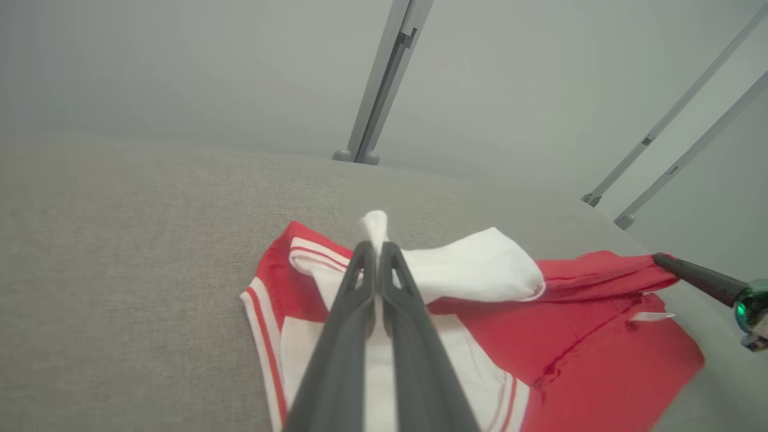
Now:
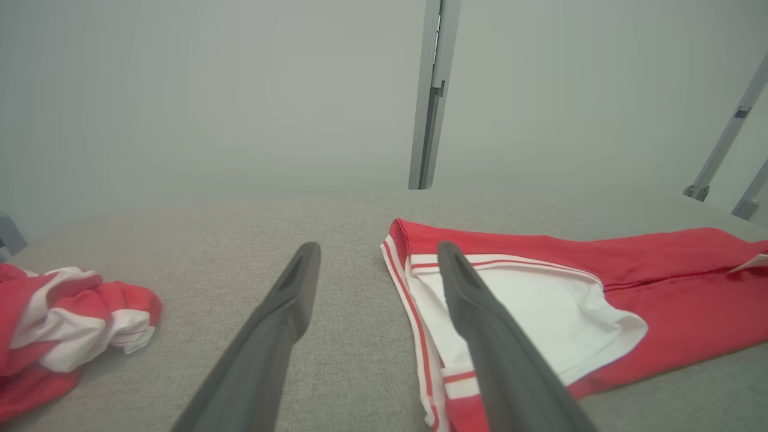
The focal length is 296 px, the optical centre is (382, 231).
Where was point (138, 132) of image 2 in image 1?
out of view
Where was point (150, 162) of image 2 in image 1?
out of view
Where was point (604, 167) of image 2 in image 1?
[533, 165]
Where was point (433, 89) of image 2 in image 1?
[401, 35]
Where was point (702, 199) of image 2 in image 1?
[593, 205]
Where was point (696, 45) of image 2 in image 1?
[642, 69]
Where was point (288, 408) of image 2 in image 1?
out of view
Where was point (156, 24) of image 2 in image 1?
out of view
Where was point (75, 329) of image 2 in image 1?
out of view
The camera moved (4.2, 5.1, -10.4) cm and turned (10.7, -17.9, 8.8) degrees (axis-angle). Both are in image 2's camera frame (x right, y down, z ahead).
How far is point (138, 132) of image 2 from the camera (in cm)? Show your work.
Match in image 1: out of view, so can't triangulate
Estimated depth: about 57.7 cm
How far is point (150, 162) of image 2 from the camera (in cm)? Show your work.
Match in image 1: out of view, so can't triangulate
Estimated depth: about 61.0 cm
